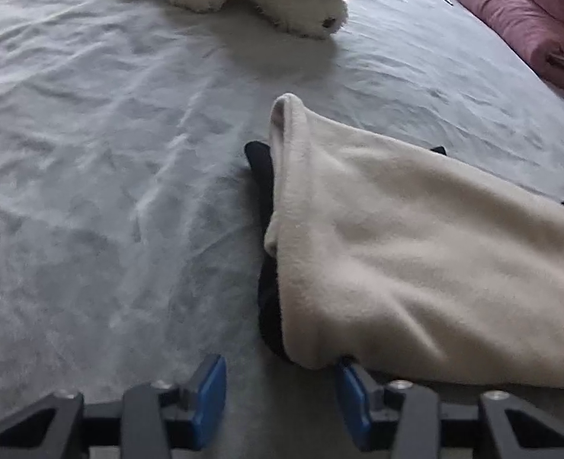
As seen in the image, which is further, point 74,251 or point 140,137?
point 140,137

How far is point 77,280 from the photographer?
16.3cm

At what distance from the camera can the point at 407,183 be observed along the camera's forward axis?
9.29 inches

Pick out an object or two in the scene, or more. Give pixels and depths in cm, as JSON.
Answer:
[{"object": "folded cream fleece garment", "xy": [451, 258], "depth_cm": 20.6}, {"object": "grey bed", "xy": [18, 139], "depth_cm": 21.2}]

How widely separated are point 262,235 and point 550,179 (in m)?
0.343

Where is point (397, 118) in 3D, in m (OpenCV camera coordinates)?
(0.097, -0.094, 0.360)

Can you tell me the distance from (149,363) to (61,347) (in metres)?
0.033

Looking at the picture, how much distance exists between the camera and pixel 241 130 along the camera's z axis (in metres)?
0.273

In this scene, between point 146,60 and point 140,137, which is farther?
point 146,60

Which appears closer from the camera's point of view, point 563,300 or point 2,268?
point 2,268

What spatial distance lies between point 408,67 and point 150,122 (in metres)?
0.341

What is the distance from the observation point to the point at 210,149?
25.0 centimetres

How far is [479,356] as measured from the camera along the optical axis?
17.1 centimetres

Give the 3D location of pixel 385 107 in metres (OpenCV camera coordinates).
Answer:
(0.090, -0.107, 0.371)

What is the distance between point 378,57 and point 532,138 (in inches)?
8.17

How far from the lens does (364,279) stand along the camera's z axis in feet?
0.572

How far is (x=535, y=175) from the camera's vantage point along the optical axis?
385mm

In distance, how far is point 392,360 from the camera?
0.526 feet
